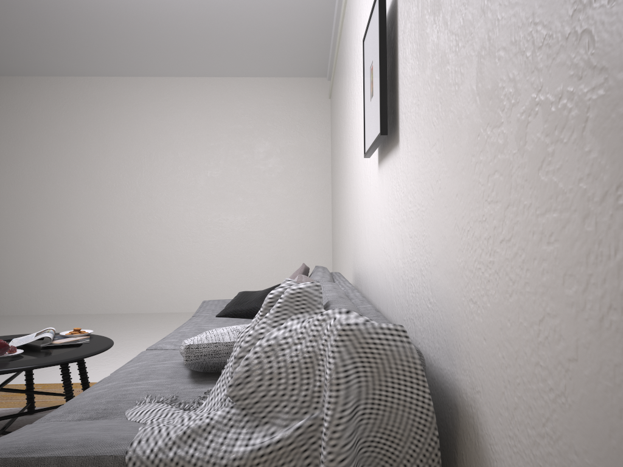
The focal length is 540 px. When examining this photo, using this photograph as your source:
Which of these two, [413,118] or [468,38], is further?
[413,118]

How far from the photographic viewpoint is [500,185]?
97 centimetres

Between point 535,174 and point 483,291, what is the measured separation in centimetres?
32

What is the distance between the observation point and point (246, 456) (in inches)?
44.9

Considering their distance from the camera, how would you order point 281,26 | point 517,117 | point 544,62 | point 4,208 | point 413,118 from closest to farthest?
1. point 544,62
2. point 517,117
3. point 413,118
4. point 281,26
5. point 4,208

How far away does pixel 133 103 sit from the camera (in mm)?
7329

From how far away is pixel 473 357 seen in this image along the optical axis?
3.74ft

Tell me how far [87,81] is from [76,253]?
234cm

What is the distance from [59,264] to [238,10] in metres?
4.29

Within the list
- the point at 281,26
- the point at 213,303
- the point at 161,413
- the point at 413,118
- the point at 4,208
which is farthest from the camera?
the point at 4,208

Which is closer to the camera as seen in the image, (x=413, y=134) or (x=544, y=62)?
(x=544, y=62)

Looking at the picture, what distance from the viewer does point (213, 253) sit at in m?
7.36

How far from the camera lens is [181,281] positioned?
24.1 feet

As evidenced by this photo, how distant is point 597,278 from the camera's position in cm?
65

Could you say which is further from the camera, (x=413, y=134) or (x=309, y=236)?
(x=309, y=236)

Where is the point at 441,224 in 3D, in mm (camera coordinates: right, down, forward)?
(282, -26, 1402)

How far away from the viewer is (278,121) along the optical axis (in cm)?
742

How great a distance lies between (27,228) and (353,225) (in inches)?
211

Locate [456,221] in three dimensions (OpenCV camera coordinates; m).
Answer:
(0.29, -0.03, 1.26)

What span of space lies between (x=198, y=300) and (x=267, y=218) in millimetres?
1450

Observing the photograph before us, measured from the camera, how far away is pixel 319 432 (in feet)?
3.84

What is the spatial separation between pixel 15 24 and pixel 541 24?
6.20 m

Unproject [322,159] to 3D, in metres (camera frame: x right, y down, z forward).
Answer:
(-0.15, -1.03, 7.45)
